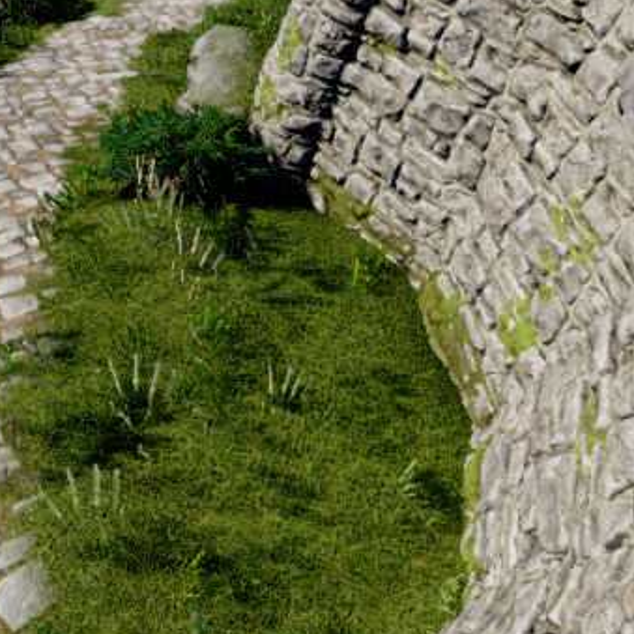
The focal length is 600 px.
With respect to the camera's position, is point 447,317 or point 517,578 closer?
point 517,578

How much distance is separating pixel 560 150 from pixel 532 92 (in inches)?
32.6

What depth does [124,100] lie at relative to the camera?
10.2 metres

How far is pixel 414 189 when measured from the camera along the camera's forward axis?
7.19 m

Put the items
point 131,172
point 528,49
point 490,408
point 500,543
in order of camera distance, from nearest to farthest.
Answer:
point 500,543, point 528,49, point 490,408, point 131,172

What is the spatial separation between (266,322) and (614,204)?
3.95 m

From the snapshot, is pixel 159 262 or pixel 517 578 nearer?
pixel 517 578

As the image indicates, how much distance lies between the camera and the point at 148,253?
24.4 feet

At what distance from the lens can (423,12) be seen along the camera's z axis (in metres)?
6.26

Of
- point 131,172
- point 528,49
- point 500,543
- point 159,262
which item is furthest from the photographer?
point 131,172

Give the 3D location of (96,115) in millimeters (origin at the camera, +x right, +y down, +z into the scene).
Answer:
(-3507, -3311, 9816)

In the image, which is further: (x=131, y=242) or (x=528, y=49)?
(x=131, y=242)

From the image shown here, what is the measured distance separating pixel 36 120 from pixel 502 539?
8.75 m

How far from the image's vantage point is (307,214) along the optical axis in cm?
836

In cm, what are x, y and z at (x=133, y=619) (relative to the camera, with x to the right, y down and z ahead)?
(-133, 223, 518)

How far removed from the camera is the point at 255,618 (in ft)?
17.2

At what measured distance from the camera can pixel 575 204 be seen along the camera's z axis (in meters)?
5.10

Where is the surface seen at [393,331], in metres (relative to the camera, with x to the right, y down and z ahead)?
(0.94, 0.14, 7.15)

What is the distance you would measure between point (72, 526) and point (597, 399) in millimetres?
4343

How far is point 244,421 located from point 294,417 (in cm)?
49

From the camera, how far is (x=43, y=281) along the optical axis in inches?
276

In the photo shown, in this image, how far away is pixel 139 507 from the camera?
527cm

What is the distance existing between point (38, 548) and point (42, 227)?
11.2ft
